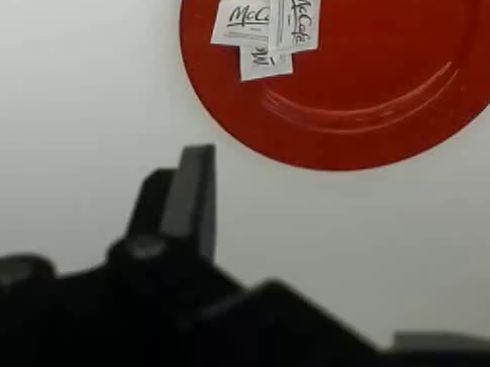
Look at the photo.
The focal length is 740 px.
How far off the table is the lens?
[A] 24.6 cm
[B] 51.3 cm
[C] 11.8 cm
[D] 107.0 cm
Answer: [B]
